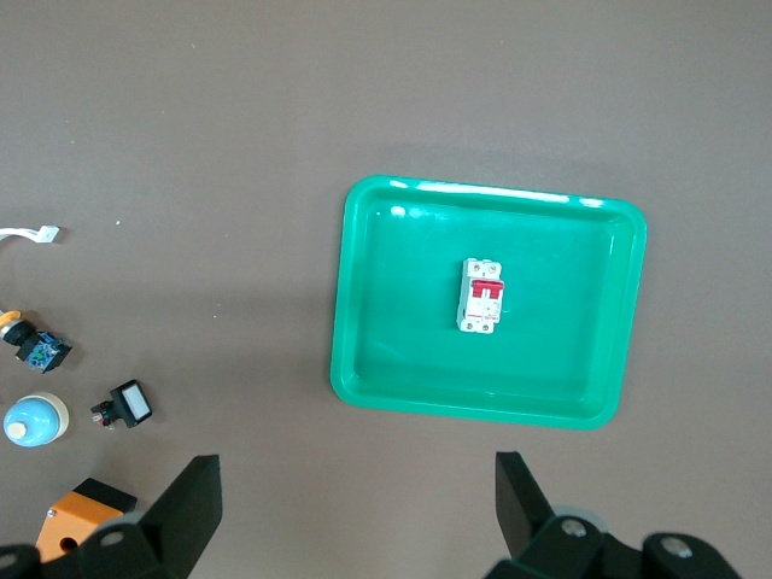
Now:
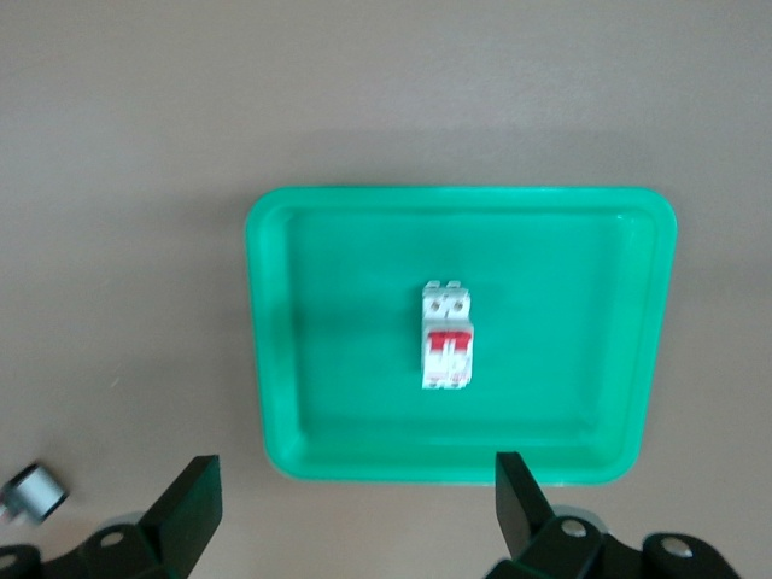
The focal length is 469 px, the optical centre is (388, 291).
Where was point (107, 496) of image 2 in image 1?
[185, 417]
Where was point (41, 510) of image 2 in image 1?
[135, 417]
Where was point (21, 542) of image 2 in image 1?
[102, 453]
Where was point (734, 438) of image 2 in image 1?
[690, 406]
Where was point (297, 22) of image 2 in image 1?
[399, 70]
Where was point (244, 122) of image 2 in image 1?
[352, 131]
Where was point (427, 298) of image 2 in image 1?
[470, 263]
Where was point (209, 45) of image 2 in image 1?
[336, 78]
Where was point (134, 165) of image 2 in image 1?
[267, 152]
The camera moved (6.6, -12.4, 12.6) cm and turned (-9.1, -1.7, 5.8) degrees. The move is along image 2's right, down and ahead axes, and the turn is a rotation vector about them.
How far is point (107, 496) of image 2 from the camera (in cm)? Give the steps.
Match in image 1: (185, 417)
Lens distortion: small
Without the rotation = (185, 417) rotated by (9.1, 1.7, -5.8) degrees = (217, 357)
Disparity in y = 357 - 496 = -139 px
Pixels from centre = 357 - 291 = 66 px
Depth = (focal length * move down - pixels from centre * move ahead) / disparity = (469 * (-12.4) - 66 * 12.6) / (-139) = (-5815.6 - 831.6) / (-139) = -6647.2 / (-139) = 47.8 cm
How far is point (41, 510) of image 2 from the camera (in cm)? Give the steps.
Match in image 1: (135, 417)
Lens distortion: small
Without the rotation = (135, 417) rotated by (9.1, 1.7, -5.8) degrees = (170, 361)
Disparity in y = 361 - 510 = -149 px
Pixels from centre = 361 - 291 = 70 px
Depth = (focal length * move down - pixels from centre * move ahead) / disparity = (469 * (-12.4) - 70 * 12.6) / (-149) = (-5815.6 - 882) / (-149) = -6697.6 / (-149) = 45.0 cm
